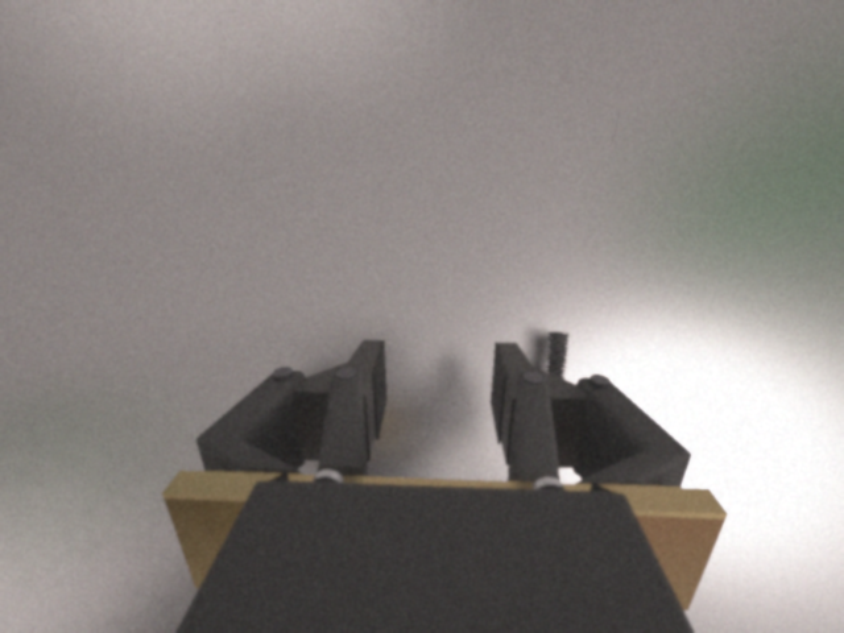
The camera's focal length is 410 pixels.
Relative to the jaws, the side-to-side position of the spot at pixel 45,132 is one hundred thirty-six millimetres left.
Lining my fingers up with the spot at pixel 185,56 takes a sideways move of ninety-five millimetres left.
The lateral correction needed for the spot at pixel 297,177 is to the left.
In the gripper's forward direction, the gap from the tips to the spot at pixel 297,177 measures fifty-two millimetres.
